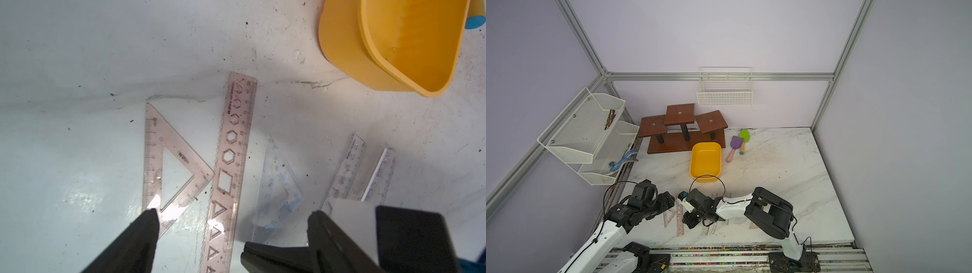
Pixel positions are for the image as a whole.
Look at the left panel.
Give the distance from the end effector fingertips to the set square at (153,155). About 100 mm.
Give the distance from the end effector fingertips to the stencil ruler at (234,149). About 99 mm.
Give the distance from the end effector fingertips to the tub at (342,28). About 189 mm.
